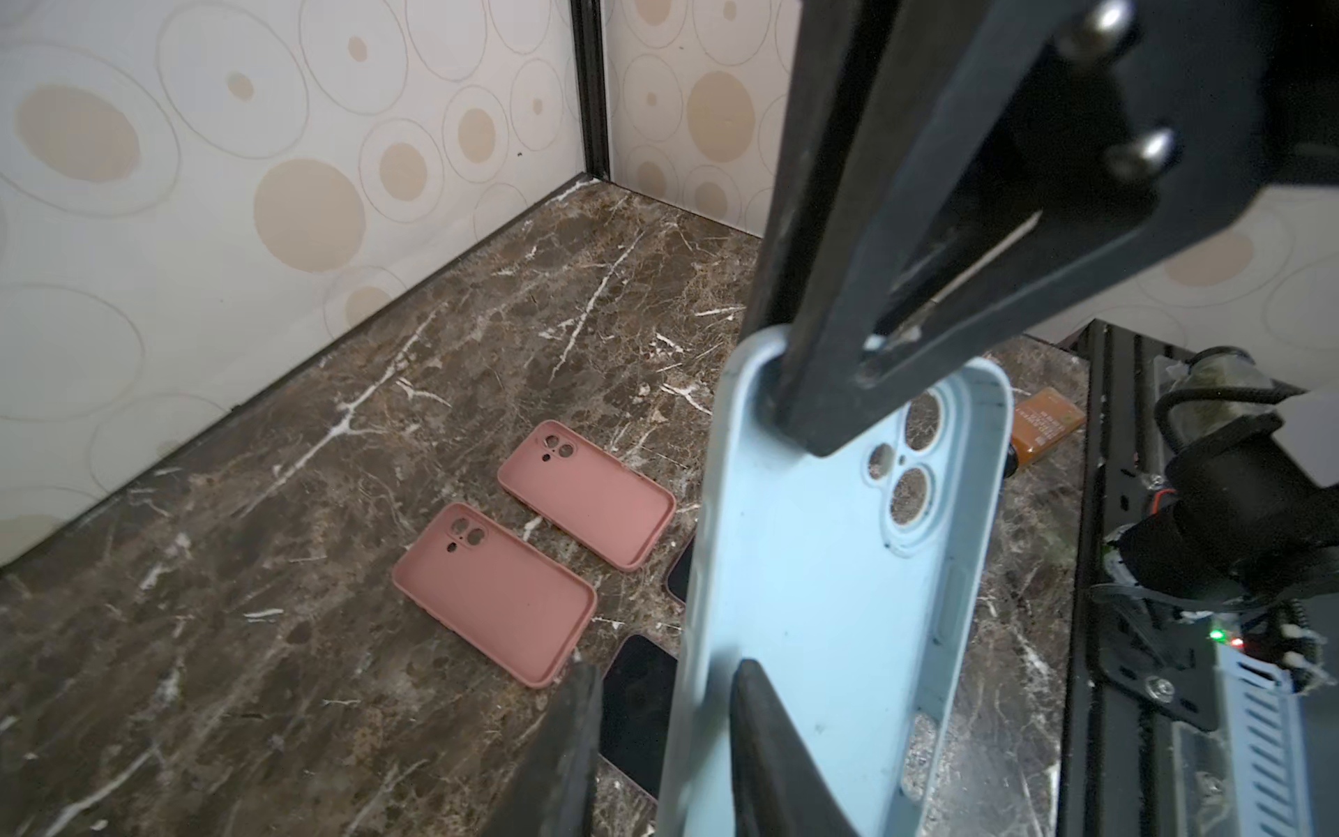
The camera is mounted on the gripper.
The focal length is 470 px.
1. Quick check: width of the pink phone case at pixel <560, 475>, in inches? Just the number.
2.9
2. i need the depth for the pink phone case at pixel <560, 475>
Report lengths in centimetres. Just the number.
41.6
